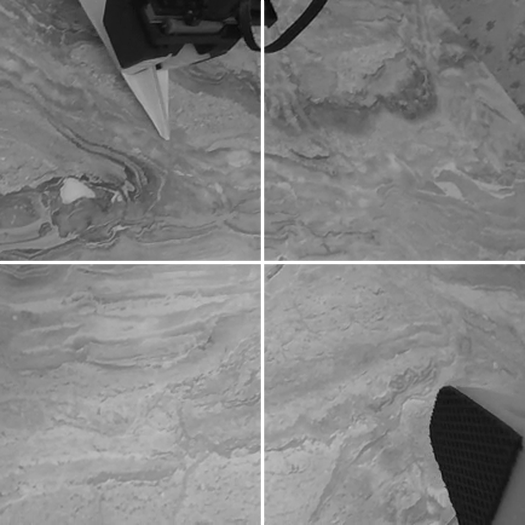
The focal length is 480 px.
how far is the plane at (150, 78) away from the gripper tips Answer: 297 millimeters.
